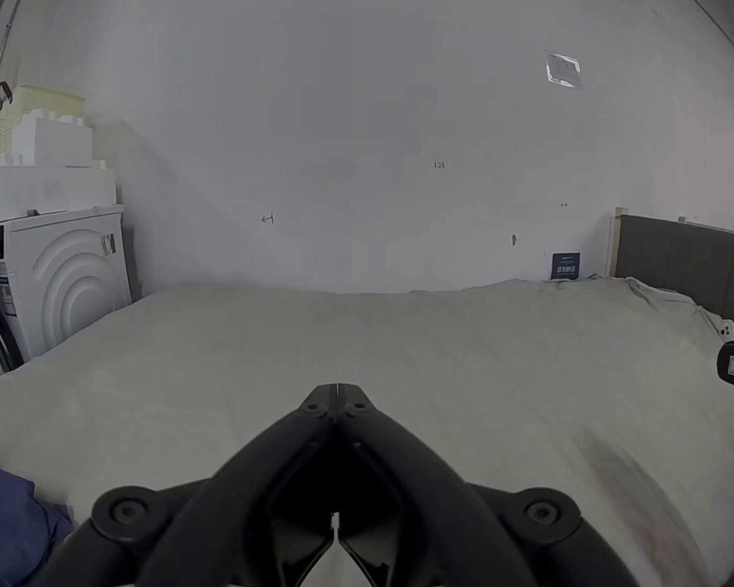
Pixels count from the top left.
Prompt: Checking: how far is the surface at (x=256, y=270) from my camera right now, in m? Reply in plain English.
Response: Looks like 1.095 m.

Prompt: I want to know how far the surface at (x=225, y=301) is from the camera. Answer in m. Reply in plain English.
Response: Roughly 0.905 m.

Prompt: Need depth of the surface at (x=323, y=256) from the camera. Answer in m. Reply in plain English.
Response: The surface at (x=323, y=256) sits about 1.100 m away.

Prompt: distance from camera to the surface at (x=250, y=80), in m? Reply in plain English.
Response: 0.869 m, roughly.

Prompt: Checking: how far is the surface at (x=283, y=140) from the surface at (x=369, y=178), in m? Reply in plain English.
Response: Roughly 0.342 m.

